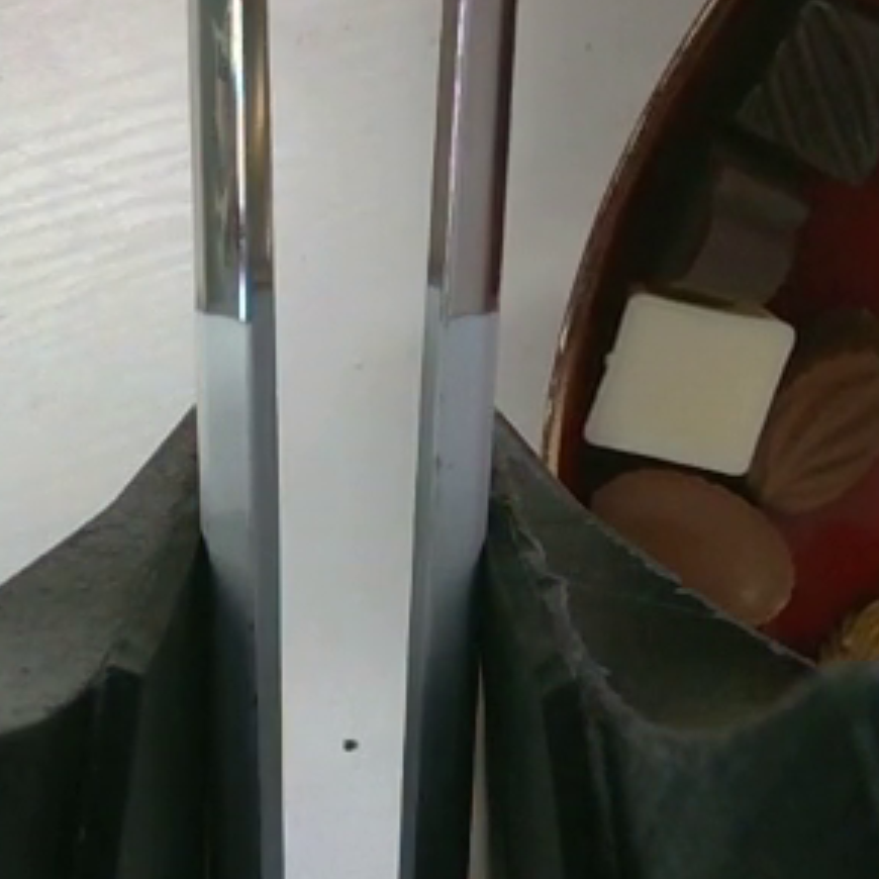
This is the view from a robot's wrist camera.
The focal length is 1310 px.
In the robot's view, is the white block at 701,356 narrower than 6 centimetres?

yes

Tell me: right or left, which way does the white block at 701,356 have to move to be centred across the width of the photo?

left

